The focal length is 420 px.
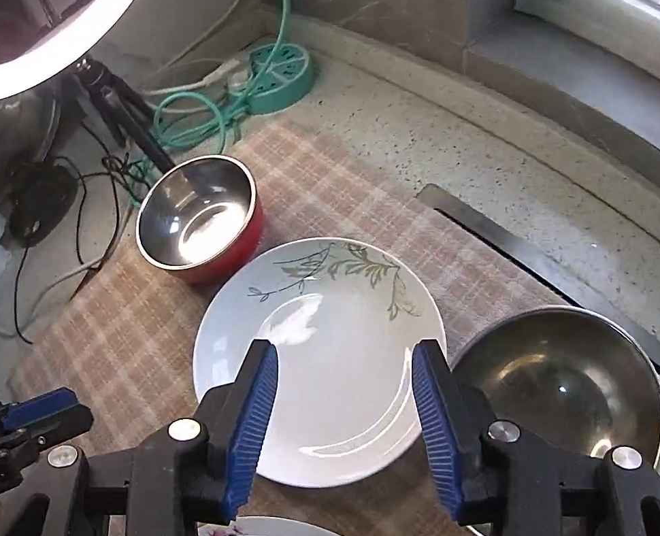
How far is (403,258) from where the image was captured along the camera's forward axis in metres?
0.334

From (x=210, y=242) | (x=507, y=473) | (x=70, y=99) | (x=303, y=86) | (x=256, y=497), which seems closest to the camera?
(x=507, y=473)

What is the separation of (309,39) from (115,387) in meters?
0.489

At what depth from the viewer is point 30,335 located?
41.1cm

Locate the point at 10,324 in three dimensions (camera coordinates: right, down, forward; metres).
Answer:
(-0.413, 0.079, 0.425)

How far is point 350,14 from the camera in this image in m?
0.440

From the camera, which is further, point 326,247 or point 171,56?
point 171,56

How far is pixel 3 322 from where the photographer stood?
16.91 inches

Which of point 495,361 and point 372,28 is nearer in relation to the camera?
point 495,361

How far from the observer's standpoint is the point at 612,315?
0.985 ft

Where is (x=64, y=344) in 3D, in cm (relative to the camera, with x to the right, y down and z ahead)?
(-26.9, 8.1, 36.1)

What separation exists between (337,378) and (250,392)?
214 mm

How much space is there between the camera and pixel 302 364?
0.308 metres

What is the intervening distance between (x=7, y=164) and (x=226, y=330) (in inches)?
20.34

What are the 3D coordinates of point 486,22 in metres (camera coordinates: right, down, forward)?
(0.160, -0.250, 0.356)

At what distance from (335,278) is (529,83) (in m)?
0.257

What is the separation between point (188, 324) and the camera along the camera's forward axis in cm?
34.4

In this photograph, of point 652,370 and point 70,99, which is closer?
point 652,370

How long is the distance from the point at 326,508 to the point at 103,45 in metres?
0.559

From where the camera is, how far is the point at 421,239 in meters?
0.338

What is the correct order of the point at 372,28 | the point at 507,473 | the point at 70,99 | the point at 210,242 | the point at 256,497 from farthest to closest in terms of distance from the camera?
1. the point at 70,99
2. the point at 372,28
3. the point at 210,242
4. the point at 256,497
5. the point at 507,473

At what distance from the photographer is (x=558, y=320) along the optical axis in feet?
0.724

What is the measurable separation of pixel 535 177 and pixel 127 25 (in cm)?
52.3
